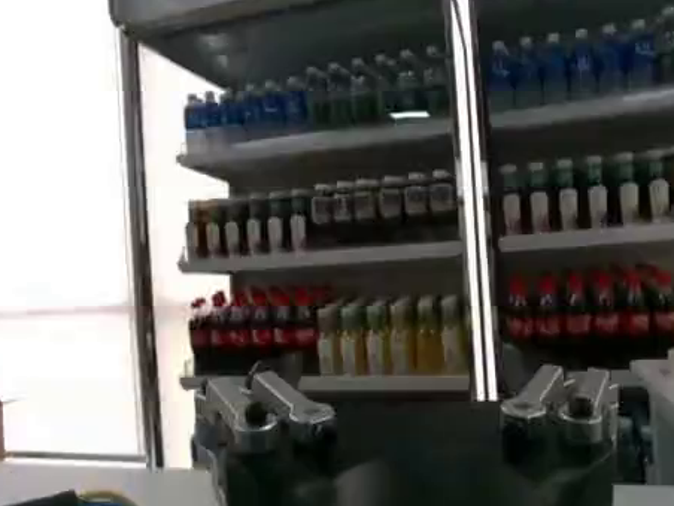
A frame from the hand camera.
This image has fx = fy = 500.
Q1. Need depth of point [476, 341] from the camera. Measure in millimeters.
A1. I'd say 1159 mm.

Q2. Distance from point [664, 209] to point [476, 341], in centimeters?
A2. About 58.7 cm apart.

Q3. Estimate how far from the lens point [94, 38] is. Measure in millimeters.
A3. Looks like 2524 mm.

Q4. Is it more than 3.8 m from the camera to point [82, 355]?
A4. no

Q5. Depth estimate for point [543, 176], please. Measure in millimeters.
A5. Depth: 1273 mm.

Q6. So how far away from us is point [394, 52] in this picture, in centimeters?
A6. The camera is 163.3 cm from point [394, 52].

